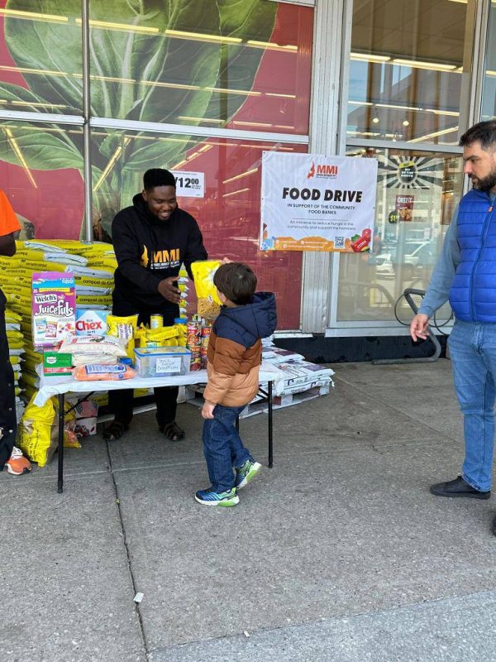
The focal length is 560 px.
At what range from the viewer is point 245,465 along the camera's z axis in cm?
314

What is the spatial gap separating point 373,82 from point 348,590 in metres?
5.95

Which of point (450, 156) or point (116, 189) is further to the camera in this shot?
point (450, 156)

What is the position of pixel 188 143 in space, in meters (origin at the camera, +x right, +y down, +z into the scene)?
(-0.63, -1.97, 5.94)

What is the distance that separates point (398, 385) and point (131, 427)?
2868 mm

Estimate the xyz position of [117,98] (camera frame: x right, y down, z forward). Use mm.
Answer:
(-1309, -2332, 5676)

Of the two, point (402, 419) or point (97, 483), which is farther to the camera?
point (402, 419)

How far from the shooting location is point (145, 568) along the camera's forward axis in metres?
2.49

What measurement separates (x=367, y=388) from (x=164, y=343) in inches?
108

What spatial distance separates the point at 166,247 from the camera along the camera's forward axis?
389 cm

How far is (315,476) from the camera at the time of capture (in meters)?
3.48

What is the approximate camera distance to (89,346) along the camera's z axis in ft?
10.4

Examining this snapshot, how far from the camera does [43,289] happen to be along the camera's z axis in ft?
10.5

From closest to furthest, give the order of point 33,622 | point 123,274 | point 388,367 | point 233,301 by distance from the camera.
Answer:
point 33,622
point 233,301
point 123,274
point 388,367

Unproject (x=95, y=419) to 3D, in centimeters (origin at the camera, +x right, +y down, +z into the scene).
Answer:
(-110, 64, 408)

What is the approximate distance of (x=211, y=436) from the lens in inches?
118

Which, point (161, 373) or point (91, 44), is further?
point (91, 44)

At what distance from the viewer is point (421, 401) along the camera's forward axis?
520cm

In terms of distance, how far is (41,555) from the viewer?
2.55 metres

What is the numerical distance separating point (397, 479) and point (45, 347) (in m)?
2.25

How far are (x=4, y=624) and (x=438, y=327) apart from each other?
6180 millimetres

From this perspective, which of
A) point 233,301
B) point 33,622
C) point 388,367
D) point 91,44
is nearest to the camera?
point 33,622

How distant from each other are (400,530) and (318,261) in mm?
4075
